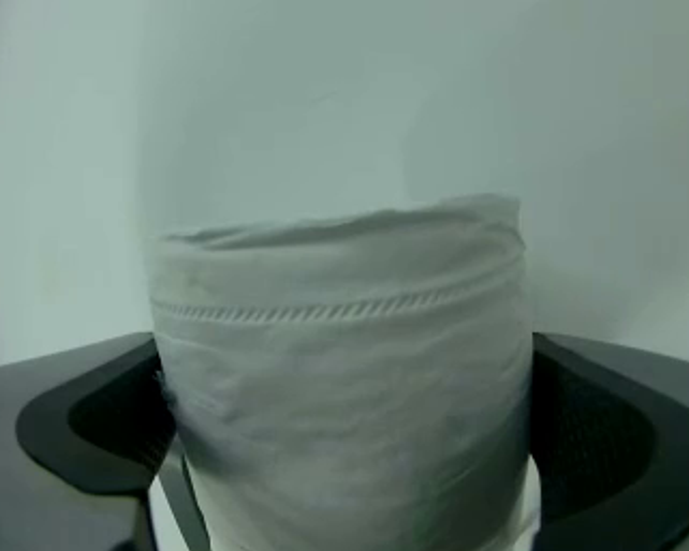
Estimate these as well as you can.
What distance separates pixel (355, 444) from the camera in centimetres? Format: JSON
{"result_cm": 6.4}
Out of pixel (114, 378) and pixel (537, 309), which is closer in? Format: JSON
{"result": "pixel (114, 378)"}
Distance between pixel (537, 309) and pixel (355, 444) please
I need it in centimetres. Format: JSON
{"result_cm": 11.4}
